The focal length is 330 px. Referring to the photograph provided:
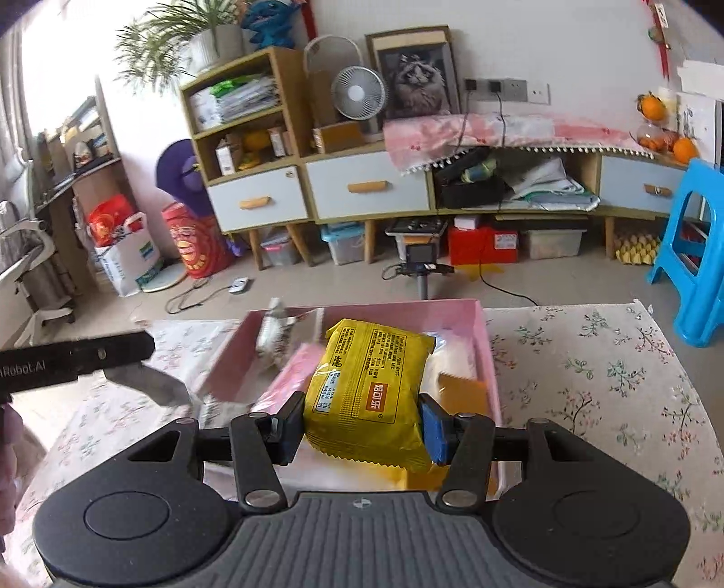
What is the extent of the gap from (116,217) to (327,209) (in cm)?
111.1

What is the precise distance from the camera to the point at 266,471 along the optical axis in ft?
0.22

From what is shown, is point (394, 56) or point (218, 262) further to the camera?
point (218, 262)

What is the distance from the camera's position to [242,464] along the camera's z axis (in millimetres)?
68

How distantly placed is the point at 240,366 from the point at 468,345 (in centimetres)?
23.5

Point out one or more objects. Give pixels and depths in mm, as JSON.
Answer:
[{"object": "pink packet", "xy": [294, 376], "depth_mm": 262}, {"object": "orange packet", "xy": [462, 391], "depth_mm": 242}, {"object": "yellow snack packet", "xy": [369, 389], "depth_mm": 132}, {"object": "floral cloth", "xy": [611, 376], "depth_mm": 260}, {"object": "pink box", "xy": [487, 358], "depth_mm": 266}]

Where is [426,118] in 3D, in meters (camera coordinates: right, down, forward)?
(0.198, -0.635, 0.916)

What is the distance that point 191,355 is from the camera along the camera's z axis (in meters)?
0.41

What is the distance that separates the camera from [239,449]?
74 millimetres

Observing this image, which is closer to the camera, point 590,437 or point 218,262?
point 590,437

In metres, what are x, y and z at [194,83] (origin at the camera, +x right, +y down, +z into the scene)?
(-0.577, -0.807, 0.832)

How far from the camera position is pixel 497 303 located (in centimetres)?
89.9

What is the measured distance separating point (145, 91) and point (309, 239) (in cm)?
112.0

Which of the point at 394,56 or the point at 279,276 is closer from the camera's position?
the point at 394,56

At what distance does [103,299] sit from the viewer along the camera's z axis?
154.1cm

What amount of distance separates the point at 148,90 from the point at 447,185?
1.41 meters

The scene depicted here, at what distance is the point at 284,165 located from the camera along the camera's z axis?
3.233 ft

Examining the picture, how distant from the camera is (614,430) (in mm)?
216
